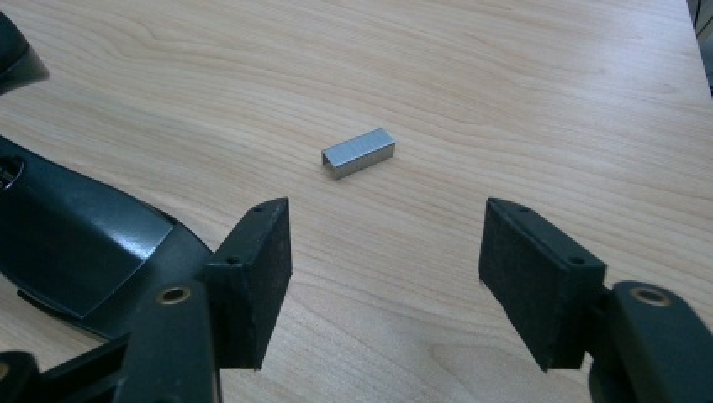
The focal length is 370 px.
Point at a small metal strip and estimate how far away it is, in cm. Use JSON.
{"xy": [370, 148], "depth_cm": 17.9}
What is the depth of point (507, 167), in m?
0.187
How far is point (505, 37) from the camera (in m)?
0.267
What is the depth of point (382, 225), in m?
0.163
